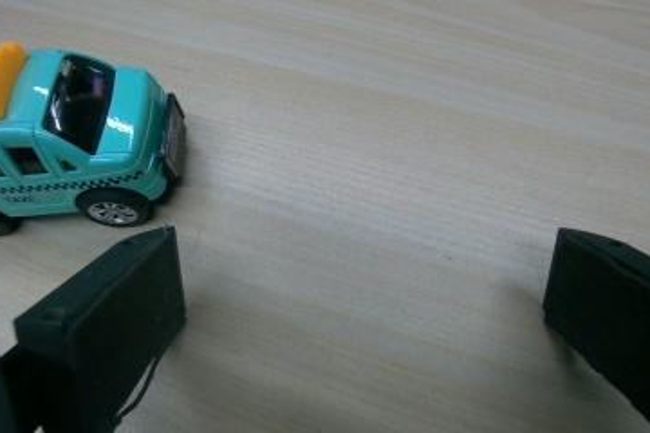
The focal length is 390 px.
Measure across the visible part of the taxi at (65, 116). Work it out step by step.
Actual size ≈ 3.9 cm
Opposite edges: (65, 51), (65, 211)
Size in pixels = 211 - 51 = 160 px
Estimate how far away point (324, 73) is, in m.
0.14
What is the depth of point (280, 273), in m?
0.10
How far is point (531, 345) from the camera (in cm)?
9.4
